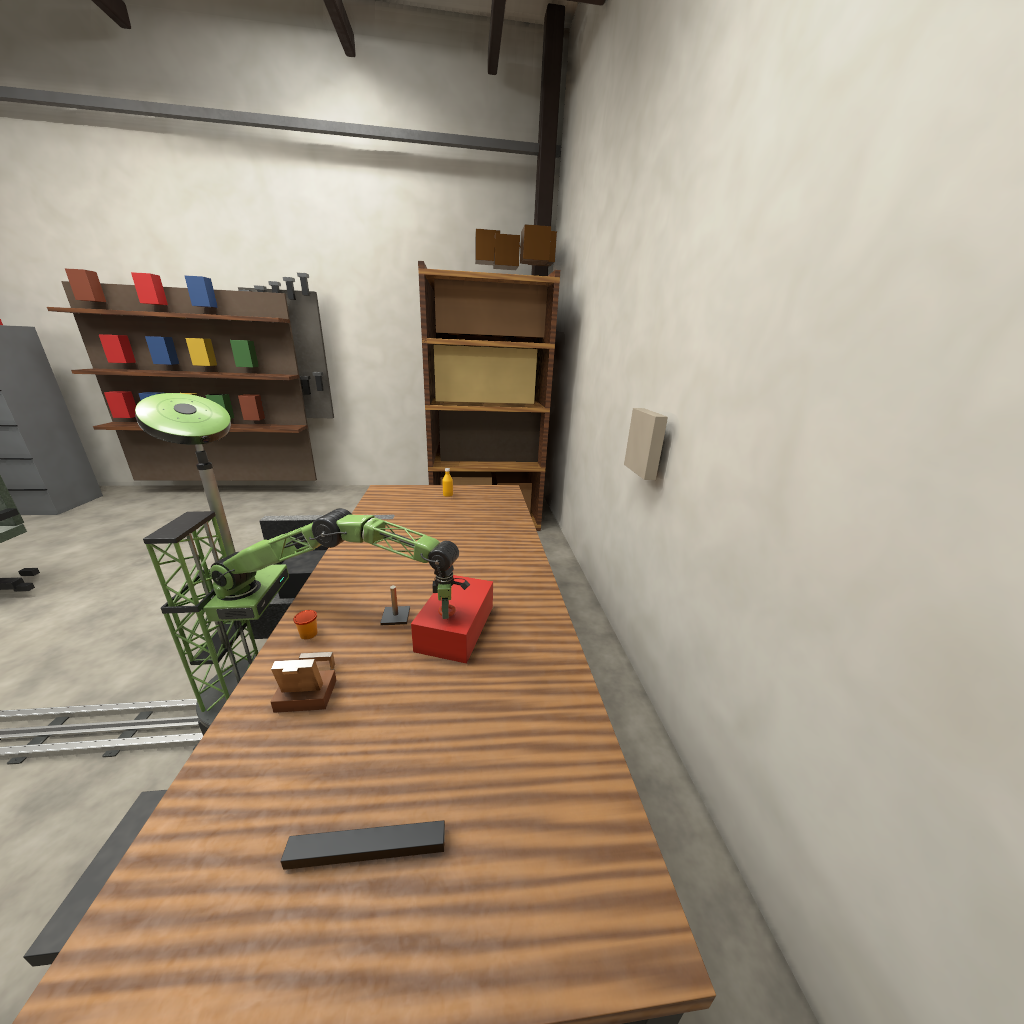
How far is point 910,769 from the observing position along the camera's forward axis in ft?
3.210

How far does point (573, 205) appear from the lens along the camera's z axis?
3.917 meters

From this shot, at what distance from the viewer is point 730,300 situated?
5.326 feet

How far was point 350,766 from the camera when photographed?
3.586ft

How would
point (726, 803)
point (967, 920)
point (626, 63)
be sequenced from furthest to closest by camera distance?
point (626, 63) > point (726, 803) > point (967, 920)

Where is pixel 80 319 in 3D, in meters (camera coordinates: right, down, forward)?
(-4.685, -2.090, 4.195)

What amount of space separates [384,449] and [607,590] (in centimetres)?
384.1

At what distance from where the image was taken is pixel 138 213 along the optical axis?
419.2 centimetres

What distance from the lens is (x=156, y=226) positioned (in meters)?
4.251

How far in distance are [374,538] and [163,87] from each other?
226.95 inches

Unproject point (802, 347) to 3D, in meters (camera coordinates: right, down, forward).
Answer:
(0.962, -0.545, 1.280)

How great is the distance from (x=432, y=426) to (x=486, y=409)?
62.1cm

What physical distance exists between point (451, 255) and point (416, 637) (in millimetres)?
4807

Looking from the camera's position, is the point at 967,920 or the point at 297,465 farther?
the point at 297,465

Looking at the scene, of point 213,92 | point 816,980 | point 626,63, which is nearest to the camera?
point 816,980

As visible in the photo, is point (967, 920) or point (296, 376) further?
point (296, 376)

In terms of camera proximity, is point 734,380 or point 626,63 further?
point 626,63

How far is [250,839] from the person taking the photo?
926 millimetres

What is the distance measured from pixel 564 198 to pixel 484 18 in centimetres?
178.5

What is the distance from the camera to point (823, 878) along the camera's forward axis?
1.221 metres

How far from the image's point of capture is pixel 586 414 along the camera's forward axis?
355.8cm

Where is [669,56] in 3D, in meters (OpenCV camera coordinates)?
(0.849, -2.455, 2.083)

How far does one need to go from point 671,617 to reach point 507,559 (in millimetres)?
952
